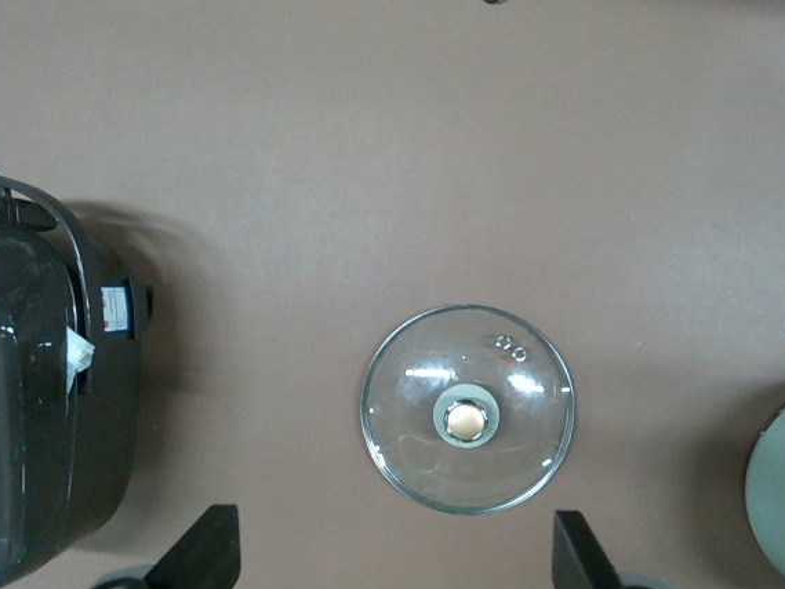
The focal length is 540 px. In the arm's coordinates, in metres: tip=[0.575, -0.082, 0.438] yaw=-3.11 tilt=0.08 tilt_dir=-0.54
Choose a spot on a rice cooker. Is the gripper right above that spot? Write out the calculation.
Rice cooker: at (47, 442)
Where the gripper would land: (447, 373)
Gap right in the picture ≈ -0.348 m
Gap up in the picture ≈ -0.038 m
Picture right, in the arm's axes = (cos(yaw), sin(yaw)) = (cos(-3.11), sin(-3.11)) = (-1.000, -0.032)
Picture up, in the arm's axes = (-sin(yaw), cos(yaw)) = (0.032, -1.000)
Move = gap right × picture right + gap up × picture up = -0.348 × (-1.000, -0.032) + (-0.038) × (0.032, -1.000) = (0.347, 0.049) m
Goal = tip + move = (0.575, -0.082) + (0.347, 0.049) = (0.922, -0.033) m
Length of the move = √(0.347² + 0.049²) = 0.350 m
Lined up (within 0.02 m)? 0.350 ≥ 0.02, so no
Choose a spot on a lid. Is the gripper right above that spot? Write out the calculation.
Lid: at (468, 410)
Where the gripper would land: (447, 373)
Gap right in the picture ≈ 0.022 m
Gap up in the picture ≈ -0.033 m
Picture right, in the arm's axes = (cos(yaw), sin(yaw)) = (cos(-3.11), sin(-3.11)) = (-1.000, -0.032)
Picture up, in the arm's axes = (-sin(yaw), cos(yaw)) = (0.032, -1.000)
Move = gap right × picture right + gap up × picture up = 0.022 × (-1.000, -0.032) + (-0.033) × (0.032, -1.000) = (-0.023, 0.032) m
Goal = tip + move = (0.575, -0.082) + (-0.023, 0.032) = (0.552, -0.050) m
Length of the move = √((-0.023)² + 0.032²) = 0.039 m
Lined up (within 0.02 m)? 0.039 ≥ 0.02, so no
